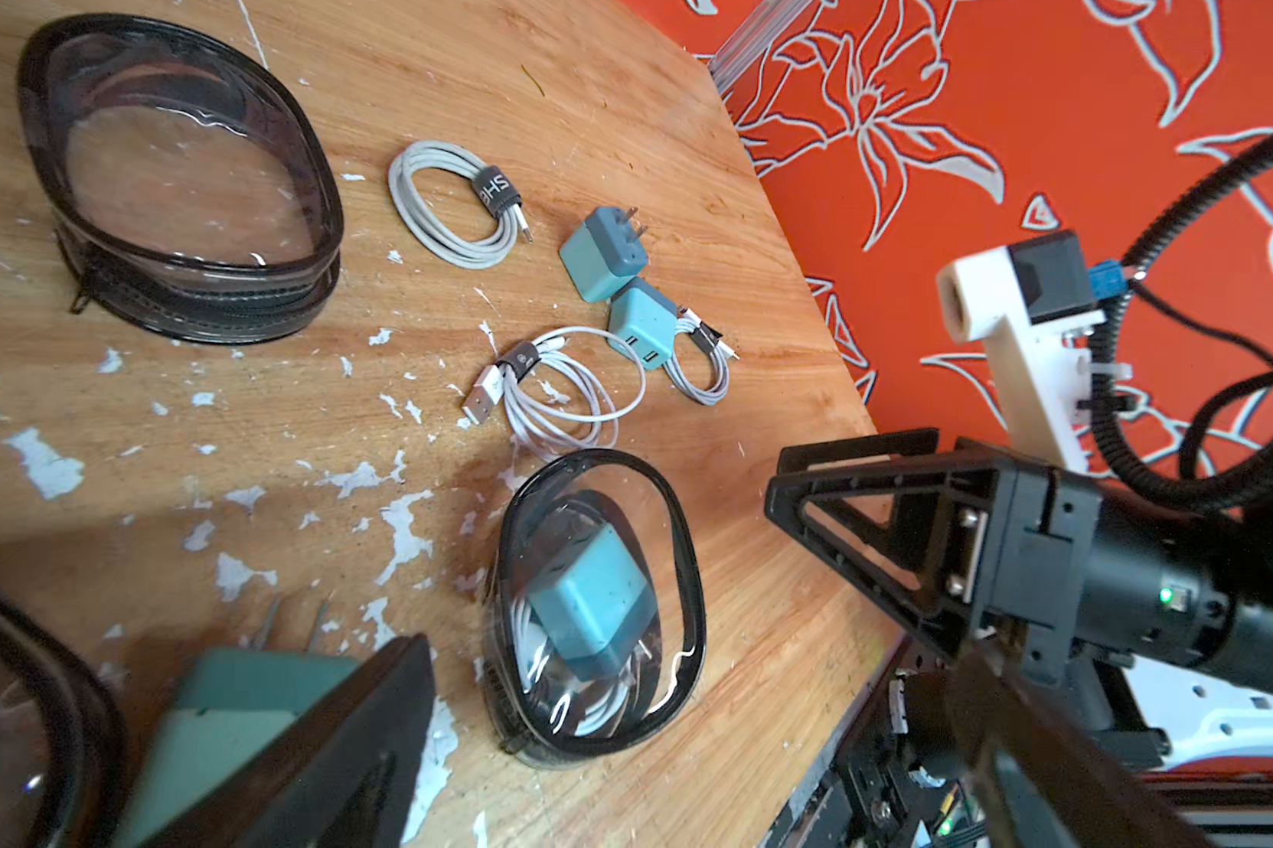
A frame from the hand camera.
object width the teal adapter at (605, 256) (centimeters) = 5
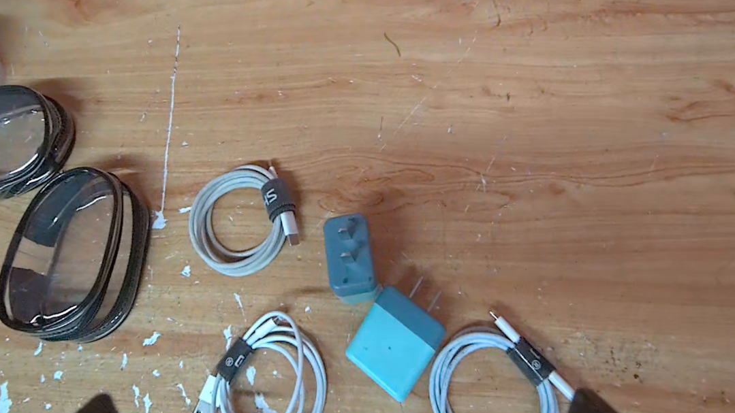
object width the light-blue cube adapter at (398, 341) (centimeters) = 4
